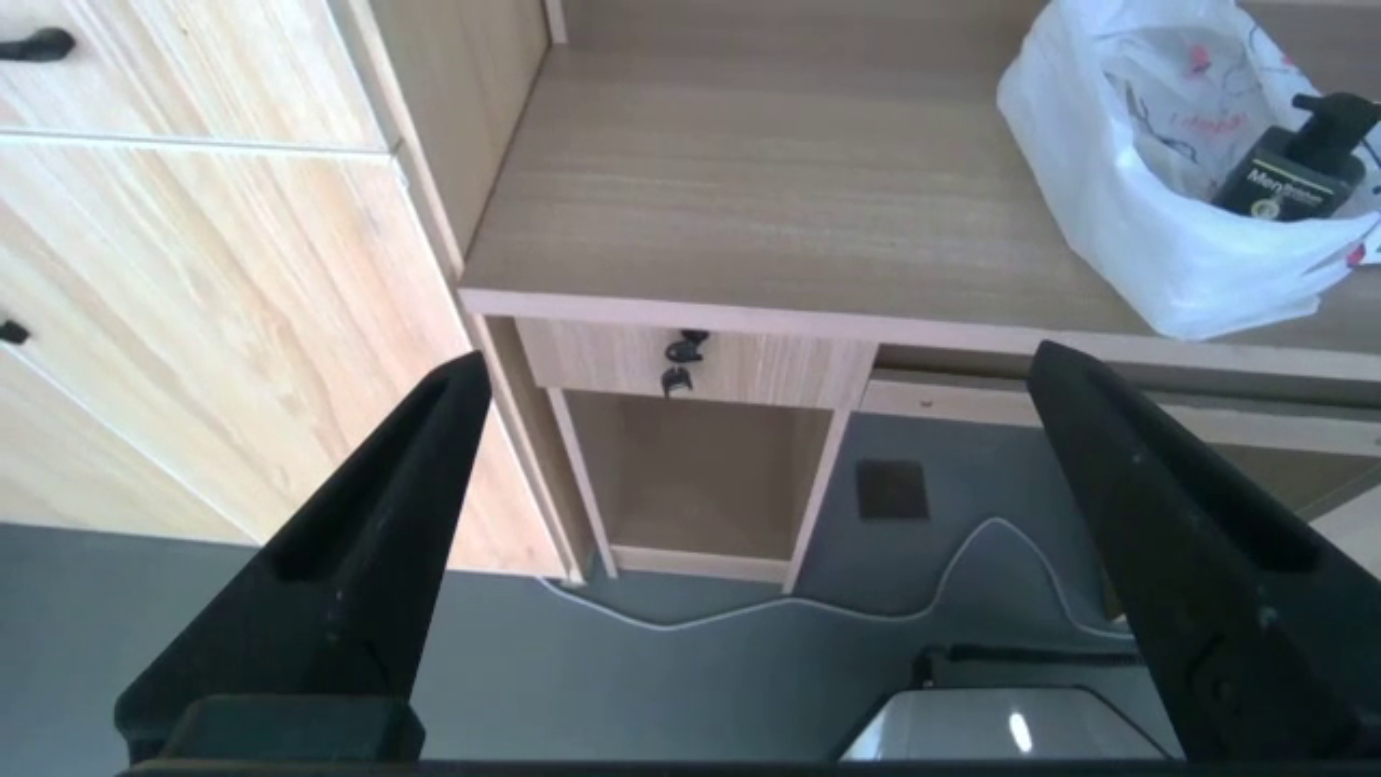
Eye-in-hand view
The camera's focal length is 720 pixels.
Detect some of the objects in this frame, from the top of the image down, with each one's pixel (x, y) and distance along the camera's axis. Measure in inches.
- light wood cabinet: [190, 70]; 15.4 in
- white plastic bag: [1127, 117]; 17.4 in
- light wood cabinet: [61, 465]; 33.8 in

